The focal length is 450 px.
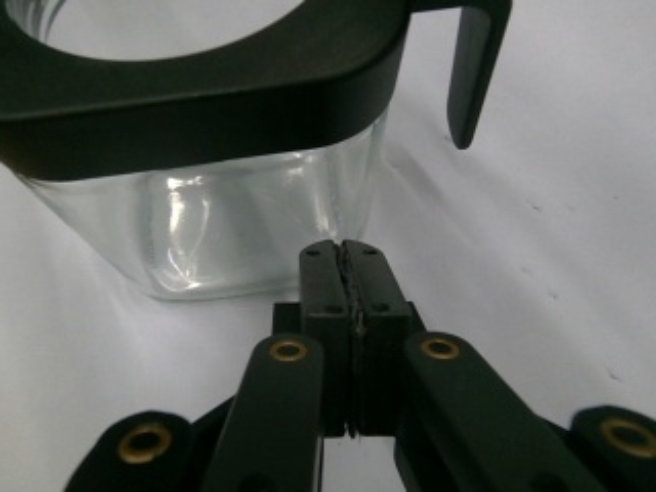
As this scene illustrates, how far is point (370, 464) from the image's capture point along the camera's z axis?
0.384 feet

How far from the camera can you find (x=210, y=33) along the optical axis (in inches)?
7.20

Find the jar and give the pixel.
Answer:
(206,175)

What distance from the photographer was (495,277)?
14.0cm

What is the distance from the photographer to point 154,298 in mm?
134

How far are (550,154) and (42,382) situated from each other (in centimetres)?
17.9

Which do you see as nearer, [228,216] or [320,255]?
[320,255]

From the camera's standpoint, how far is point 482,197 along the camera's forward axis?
0.152m

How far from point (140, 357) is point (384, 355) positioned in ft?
0.271

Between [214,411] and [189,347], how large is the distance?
0.066 meters

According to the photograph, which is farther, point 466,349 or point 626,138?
point 626,138

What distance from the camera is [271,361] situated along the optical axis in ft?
0.220

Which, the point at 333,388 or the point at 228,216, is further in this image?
the point at 228,216

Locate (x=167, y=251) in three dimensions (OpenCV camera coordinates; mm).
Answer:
(-51, 2, 137)

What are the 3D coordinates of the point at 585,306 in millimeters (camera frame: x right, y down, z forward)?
(76, 18, 137)

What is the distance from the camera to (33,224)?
144mm

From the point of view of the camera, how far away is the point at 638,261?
0.143 metres

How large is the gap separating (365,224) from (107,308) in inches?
3.35
